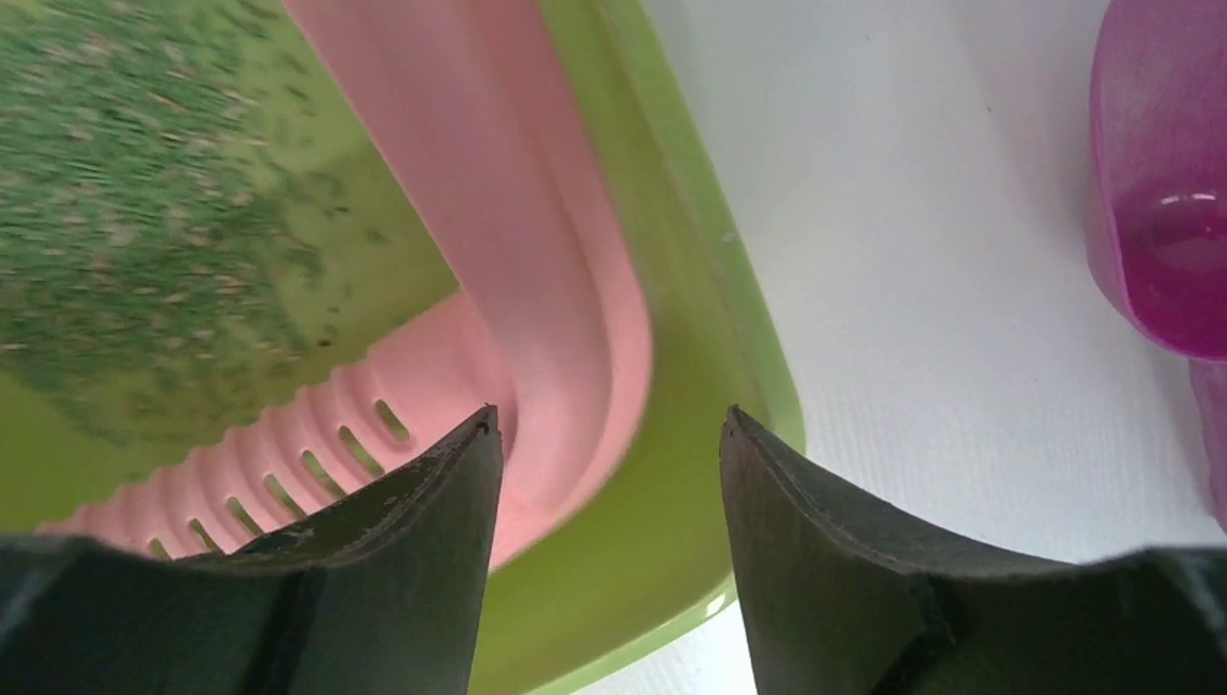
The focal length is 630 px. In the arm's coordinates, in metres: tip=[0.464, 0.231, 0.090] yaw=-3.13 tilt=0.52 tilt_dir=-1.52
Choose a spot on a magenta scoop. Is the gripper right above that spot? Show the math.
Magenta scoop: at (1165, 217)
Spot straight below the gripper: (615, 348)
Error right in the picture ≈ 0.171 m
Error up in the picture ≈ 0.038 m
Picture right, in the arm's axes = (cos(yaw), sin(yaw)) = (cos(-3.13), sin(-3.13)) = (-1.000, -0.012)
Picture up, in the arm's axes = (-sin(yaw), cos(yaw)) = (0.012, -1.000)
Move = error right × picture right + error up × picture up = 0.171 × (-1.000, -0.012) + 0.038 × (0.012, -1.000) = (-0.171, -0.040) m
Target = tip + move = (0.464, 0.231) + (-0.171, -0.040) = (0.293, 0.191) m
Distance to move = √((-0.171)² + (-0.040)²) = 0.176 m
Lined up (within 0.02 m)? 0.176 ≥ 0.02, so no
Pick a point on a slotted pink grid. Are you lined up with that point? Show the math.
Slotted pink grid: at (311, 449)
Spot straight below the gripper: (615, 348)
Error right in the picture ≈ -0.110 m
Error up in the picture ≈ -0.046 m
Picture right, in the arm's axes = (cos(yaw), sin(yaw)) = (cos(-3.13), sin(-3.13)) = (-1.000, -0.012)
Picture up, in the arm's axes = (-sin(yaw), cos(yaw)) = (0.012, -1.000)
Move = error right × picture right + error up × picture up = -0.110 × (-1.000, -0.012) + (-0.046) × (0.012, -1.000) = (0.109, 0.047) m
Target = tip + move = (0.464, 0.231) + (0.109, 0.047) = (0.573, 0.278) m
Distance to move = √(0.109² + 0.047²) = 0.119 m
Lined up (within 0.02 m)? 0.119 ≥ 0.02, so no
